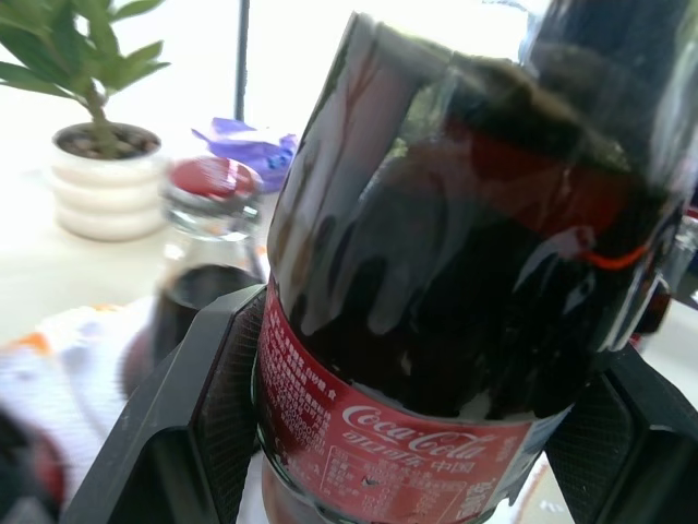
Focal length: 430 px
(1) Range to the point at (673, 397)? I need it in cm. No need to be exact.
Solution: ~6 centimeters.
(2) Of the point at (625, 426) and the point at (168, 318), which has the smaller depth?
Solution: The point at (625, 426).
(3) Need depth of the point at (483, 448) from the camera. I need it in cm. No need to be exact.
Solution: ~6 centimeters.
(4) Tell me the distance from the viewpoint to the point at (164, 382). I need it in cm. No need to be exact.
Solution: ~6 centimeters.
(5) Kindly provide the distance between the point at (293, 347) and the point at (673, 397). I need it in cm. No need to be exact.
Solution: ~6 centimeters.
